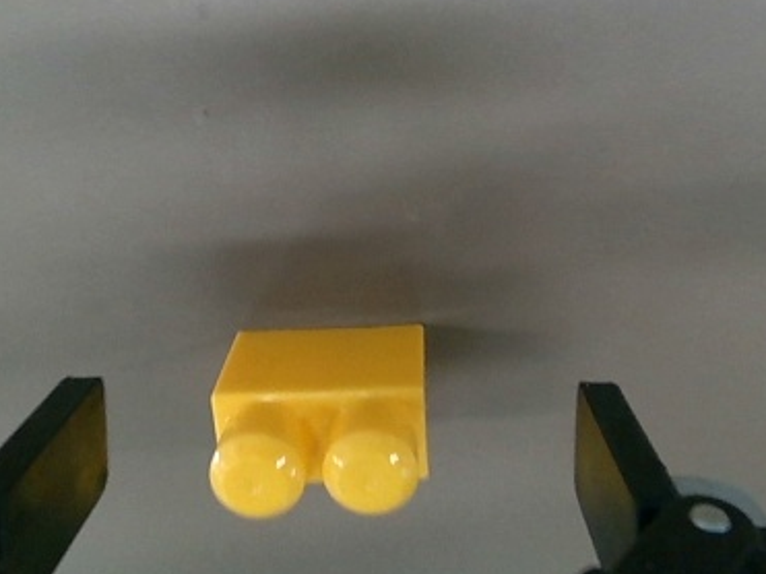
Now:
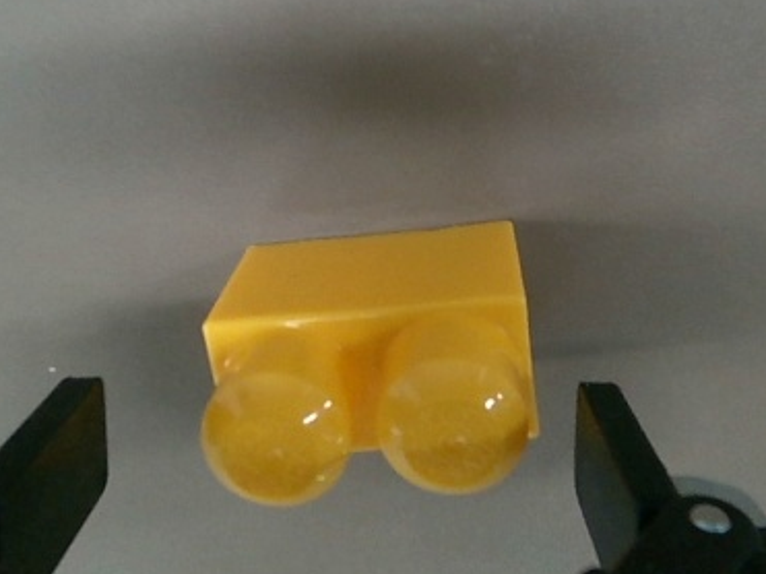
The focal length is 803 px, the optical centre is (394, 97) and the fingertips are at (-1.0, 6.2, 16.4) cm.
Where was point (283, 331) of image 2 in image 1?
[264, 403]
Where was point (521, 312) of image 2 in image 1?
[421, 398]
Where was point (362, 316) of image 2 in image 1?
[316, 396]
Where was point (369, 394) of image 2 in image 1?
[319, 448]
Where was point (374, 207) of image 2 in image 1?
[329, 310]
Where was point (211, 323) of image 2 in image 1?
[216, 394]
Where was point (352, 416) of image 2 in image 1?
[307, 462]
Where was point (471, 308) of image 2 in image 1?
[389, 394]
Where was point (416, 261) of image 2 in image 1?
[355, 354]
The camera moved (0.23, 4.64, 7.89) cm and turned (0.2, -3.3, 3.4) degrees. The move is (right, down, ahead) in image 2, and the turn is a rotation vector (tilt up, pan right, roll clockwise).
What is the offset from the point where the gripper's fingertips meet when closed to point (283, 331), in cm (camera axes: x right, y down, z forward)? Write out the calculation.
In image 1: (264, 403)
Lens distortion: small
With the camera's turn undone = (264, 403) rotated by (-0.2, 3.3, -3.4) degrees = (329, 410)
Shift in y = 410 - 331 = 79 px
Pixels from centre = 410 - 97 = 313 px
Depth = (focal length * move down - pixels from centre * move ahead) / shift = (803 * 4.64 - 313 * 7.89) / 79 = (3725.92 - 2469.57) / 79 = 1256.35 / 79 = 15.9 cm
Right of the camera = (x - centre x) * depth / focal length = (283 - 394) * 15.9 / 803 = -2.2 cm
Down from the camera = (y - centre y) * depth / focal length = (331 - 97) * 15.9 / 803 = 4.6 cm
From the fingertips = (right, down, depth) - fingertips = (-2.2, 4.6, 15.9) - (-1.0, 6.2, 16.4) = (-1.2, -1.6, -0.5) cm
Between the fingers? maybe
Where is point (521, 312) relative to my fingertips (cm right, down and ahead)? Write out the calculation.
In image 1: (421, 398)
Lens distortion: small
With the camera's turn undone = (421, 398) rotated by (-0.2, 3.3, -3.4) degrees = (486, 399)
Shift in y = 399 - 312 = 87 px
Pixels from centre = 399 - 97 = 302 px
Depth = (focal length * move down - pixels from centre * move ahead) / shift = (803 * 4.64 - 302 * 7.89) / 87 = (3725.92 - 2382.78) / 87 = 1343.14 / 87 = 15.4 cm
Right of the camera = (x - centre x) * depth / focal length = (521 - 394) * 15.4 / 803 = 2.4 cm
Down from the camera = (y - centre y) * depth / focal length = (312 - 97) * 15.4 / 803 = 4.1 cm
From the fingertips = (right, down, depth) - fingertips = (2.4, 4.1, 15.4) - (-1.0, 6.2, 16.4) = (3.4, -2.1, -1.0) cm
Between the fingers? no
